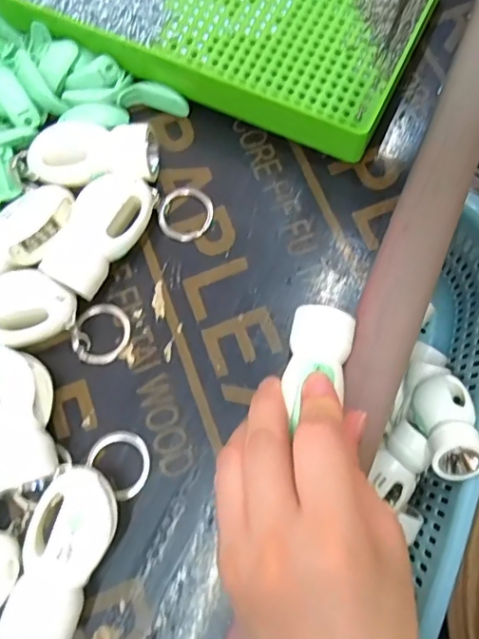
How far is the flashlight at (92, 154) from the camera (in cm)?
28.9
